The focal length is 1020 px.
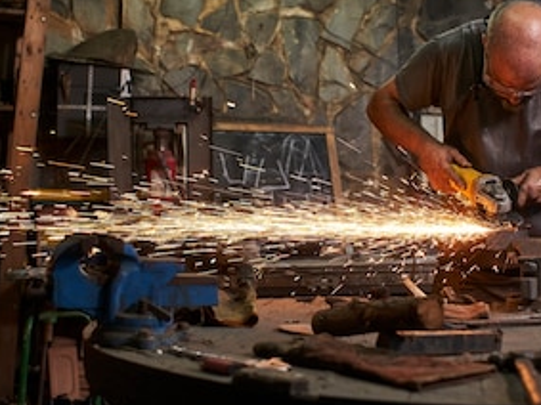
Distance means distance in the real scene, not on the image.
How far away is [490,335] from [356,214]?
455 cm

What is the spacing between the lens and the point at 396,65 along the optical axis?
699cm

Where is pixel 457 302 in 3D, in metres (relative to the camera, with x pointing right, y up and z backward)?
(0.53, -0.28, -2.89)

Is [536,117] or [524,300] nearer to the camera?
[524,300]

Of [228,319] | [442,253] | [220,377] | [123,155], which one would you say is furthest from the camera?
[123,155]

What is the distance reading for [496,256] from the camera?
327 centimetres

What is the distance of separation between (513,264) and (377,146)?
3853 mm

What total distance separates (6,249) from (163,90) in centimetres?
148

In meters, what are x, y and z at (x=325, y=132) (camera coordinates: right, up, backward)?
(0.37, 0.46, -6.74)

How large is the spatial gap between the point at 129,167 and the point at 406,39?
2.31 metres

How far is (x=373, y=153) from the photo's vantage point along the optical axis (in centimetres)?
693

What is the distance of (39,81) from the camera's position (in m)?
5.86

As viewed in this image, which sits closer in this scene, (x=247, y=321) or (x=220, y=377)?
(x=220, y=377)

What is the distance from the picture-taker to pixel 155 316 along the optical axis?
7.49 feet

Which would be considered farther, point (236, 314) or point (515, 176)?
point (515, 176)

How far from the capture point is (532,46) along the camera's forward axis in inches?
133

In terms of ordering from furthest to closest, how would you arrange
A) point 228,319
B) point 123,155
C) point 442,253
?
1. point 123,155
2. point 442,253
3. point 228,319

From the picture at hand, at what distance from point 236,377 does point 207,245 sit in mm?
3851

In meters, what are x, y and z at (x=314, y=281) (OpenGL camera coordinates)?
(0.23, -0.42, -5.42)

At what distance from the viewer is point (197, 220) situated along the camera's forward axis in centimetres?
550

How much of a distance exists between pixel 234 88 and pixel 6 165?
62.0 inches

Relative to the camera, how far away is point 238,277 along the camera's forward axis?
2.66 meters

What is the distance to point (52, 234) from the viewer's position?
5679 mm
